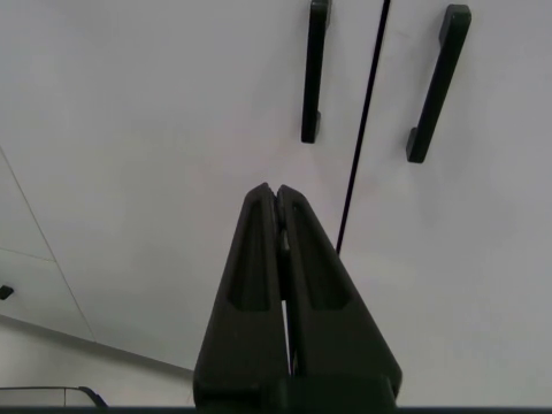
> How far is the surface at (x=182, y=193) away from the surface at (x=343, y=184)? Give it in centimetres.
16.4 cm.
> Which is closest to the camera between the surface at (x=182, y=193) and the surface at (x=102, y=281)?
The surface at (x=182, y=193).
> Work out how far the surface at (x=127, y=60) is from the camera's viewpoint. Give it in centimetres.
29.1 cm.
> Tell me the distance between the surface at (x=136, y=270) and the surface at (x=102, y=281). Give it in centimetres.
7.5 cm.
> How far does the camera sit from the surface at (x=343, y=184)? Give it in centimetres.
29.9 cm.
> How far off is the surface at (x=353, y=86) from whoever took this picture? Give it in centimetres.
24.7 cm.
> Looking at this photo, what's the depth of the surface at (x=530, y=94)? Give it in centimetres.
22.5 cm.
